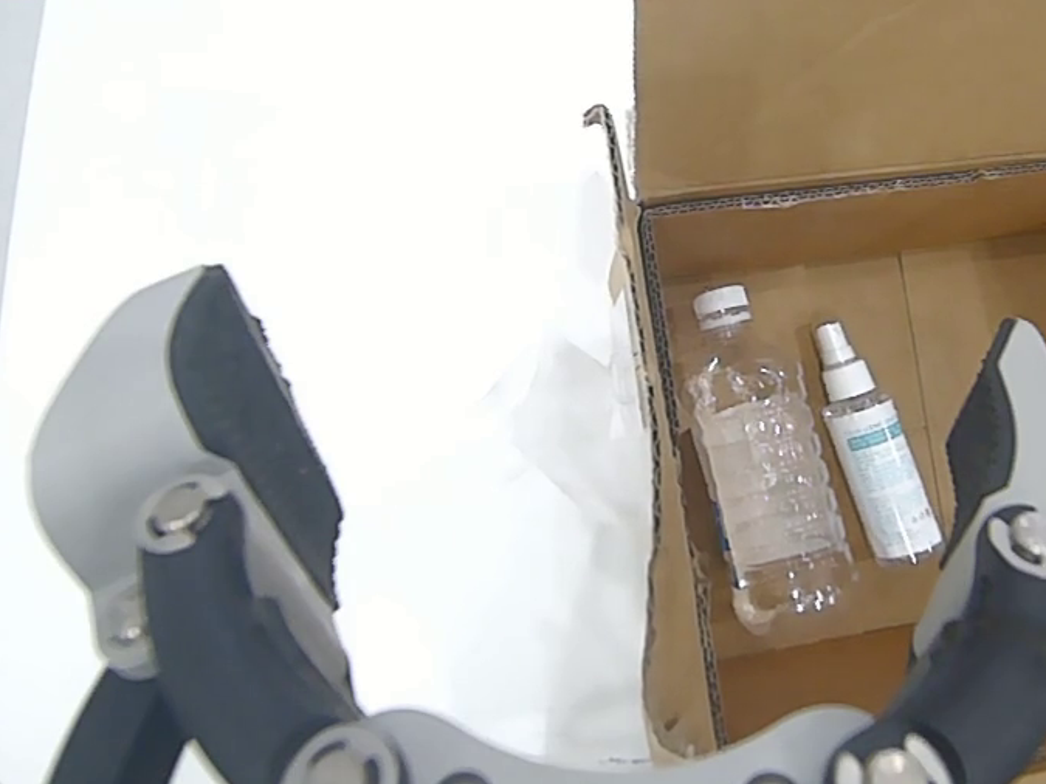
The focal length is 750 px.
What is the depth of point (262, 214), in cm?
43.8
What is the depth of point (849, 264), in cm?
46.0
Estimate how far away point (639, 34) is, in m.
0.239
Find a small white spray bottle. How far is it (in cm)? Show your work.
Location: (876, 439)
Opposite edges: (827, 323), (914, 564)
Size in the image = sqrt((914 - 827)^2 + (564 - 323)^2) = 256 px
Real size ≈ 14.0 cm
Distance from the camera = focal length * real size / size in the image = 750 * 14.0 / 256 = 41.0 cm
